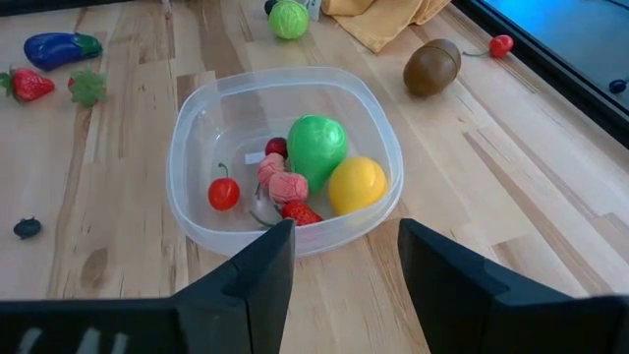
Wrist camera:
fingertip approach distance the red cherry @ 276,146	6 in.
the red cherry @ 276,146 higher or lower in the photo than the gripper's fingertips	Higher.
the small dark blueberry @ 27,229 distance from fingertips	11 in.
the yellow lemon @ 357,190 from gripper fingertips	5 in.
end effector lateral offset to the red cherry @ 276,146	2 in left.
